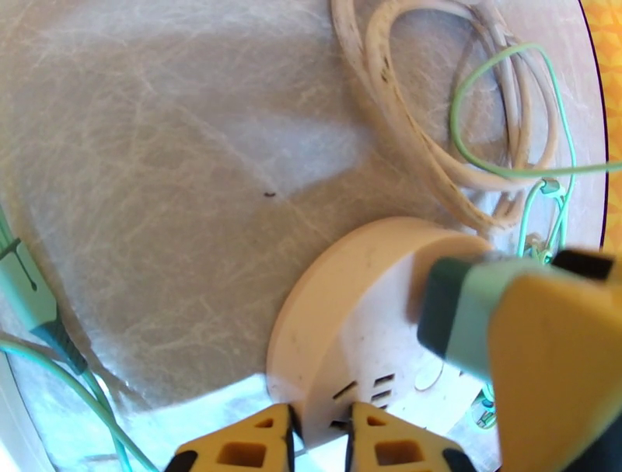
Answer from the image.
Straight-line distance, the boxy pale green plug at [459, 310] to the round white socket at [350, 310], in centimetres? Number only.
2.6
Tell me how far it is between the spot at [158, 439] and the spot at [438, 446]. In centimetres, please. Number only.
9.4
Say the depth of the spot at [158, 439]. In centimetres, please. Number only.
9.2
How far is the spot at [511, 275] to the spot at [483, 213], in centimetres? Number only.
5.8
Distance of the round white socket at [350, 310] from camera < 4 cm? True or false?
False.
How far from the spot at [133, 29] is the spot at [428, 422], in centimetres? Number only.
16.5
